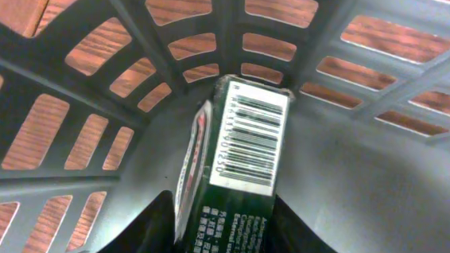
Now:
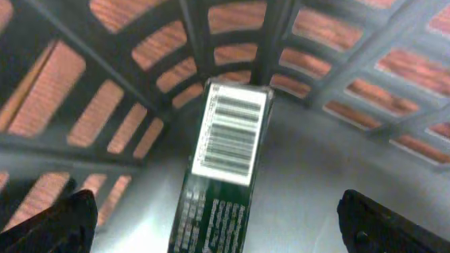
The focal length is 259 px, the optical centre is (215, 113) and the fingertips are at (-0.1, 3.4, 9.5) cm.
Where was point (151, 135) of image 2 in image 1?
[122, 145]
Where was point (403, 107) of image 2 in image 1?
[381, 80]
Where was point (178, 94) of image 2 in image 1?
[144, 96]
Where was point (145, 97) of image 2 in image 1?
[101, 106]
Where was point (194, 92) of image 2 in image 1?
[164, 92]
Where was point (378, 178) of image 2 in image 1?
[370, 159]
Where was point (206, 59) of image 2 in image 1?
[163, 55]
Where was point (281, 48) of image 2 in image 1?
[241, 34]
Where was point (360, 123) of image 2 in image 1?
[341, 103]
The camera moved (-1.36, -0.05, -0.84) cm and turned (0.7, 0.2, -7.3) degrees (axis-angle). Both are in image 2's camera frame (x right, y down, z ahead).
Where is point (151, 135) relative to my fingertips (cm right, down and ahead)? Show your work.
Match in image 1: (122, 145)
Lens distortion: small
With the camera's turn undone = (122, 145) rotated by (-0.7, -0.2, 7.3) degrees = (117, 136)
Shift in x = 117 - 151 = -34 px
Pixels from centre = 117 - 215 = -98 px
Depth = (focal length · move right - pixels from centre · move ahead) / shift = (259 · (-1.36) - (-98) · (-0.84)) / (-34) = (-352.24 - 82.32) / (-34) = -434.56 / (-34) = 12.8 cm
Right of the camera = (x - centre x) · depth / focal length = (151 - 215) · 12.8 / 259 = -3.2 cm
Down from the camera = (y - centre y) · depth / focal length = (135 - 113) · 12.8 / 259 = 1.1 cm
Offset = (right, down, depth) - fingertips = (-3.2, 1.1, 12.8) - (-0.1, 3.4, 9.5) = (-3.1, -2.3, 3.3) cm
Is that point where the fingertips would close? no
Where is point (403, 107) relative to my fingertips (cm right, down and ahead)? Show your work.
Match in image 1: (381, 80)
Lens distortion: small
With the camera's turn undone = (381, 80) rotated by (-0.7, -0.2, 7.3) degrees = (382, 104)
Shift in x = 382 - 403 = -21 px
Pixels from centre = 382 - 215 = 167 px
Depth = (focal length · move right - pixels from centre · move ahead) / shift = (259 · (-1.36) - 167 · (-0.84)) / (-21) = (-352.24 - (-140.28)) / (-21) = -211.96 / (-21) = 10.1 cm
Right of the camera = (x - centre x) · depth / focal length = (403 - 215) · 10.1 / 259 = 7.3 cm
Down from the camera = (y - centre y) · depth / focal length = (107 - 113) · 10.1 / 259 = -0.2 cm
Offset = (right, down, depth) - fingertips = (7.3, -0.2, 10.1) - (-0.1, 3.4, 9.5) = (7.4, -3.6, 0.6) cm
Is that point where the fingertips would close? no
